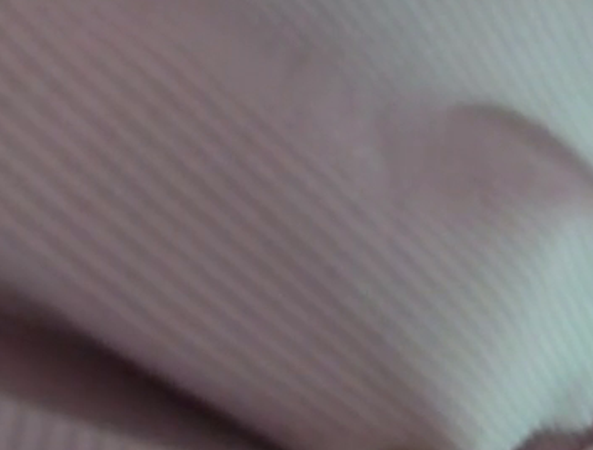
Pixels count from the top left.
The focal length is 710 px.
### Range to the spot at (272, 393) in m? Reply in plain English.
I'd say 0.071 m.

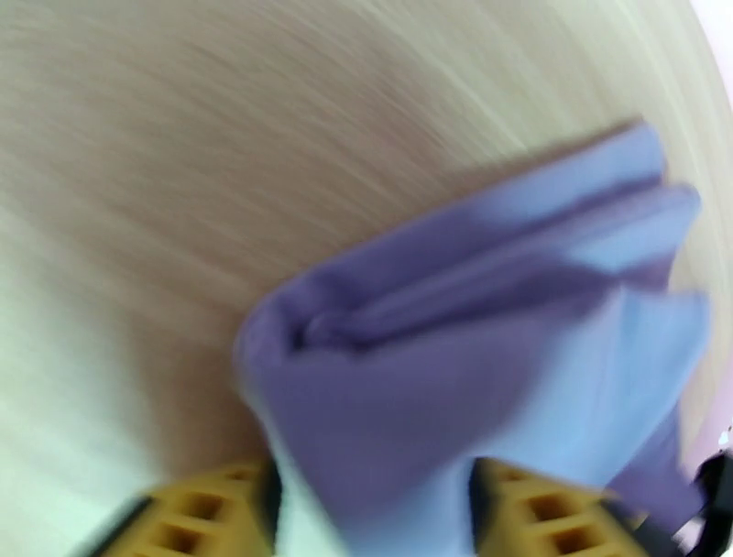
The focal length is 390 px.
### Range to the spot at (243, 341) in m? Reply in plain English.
I'd say 0.084 m.

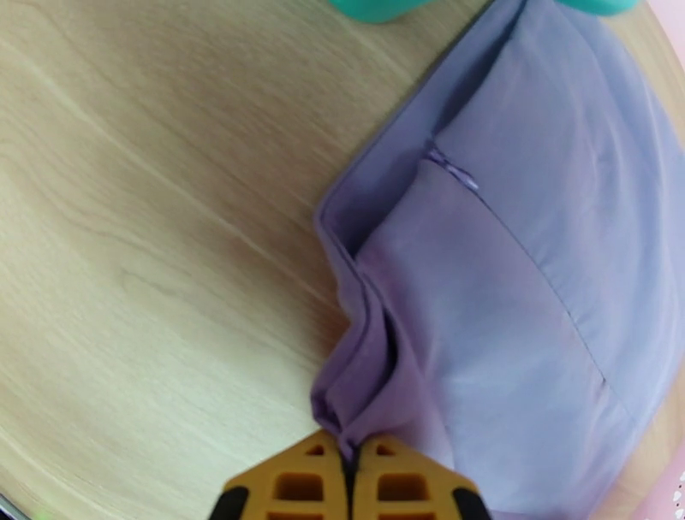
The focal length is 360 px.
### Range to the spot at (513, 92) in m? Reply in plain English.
I'd say 0.142 m.

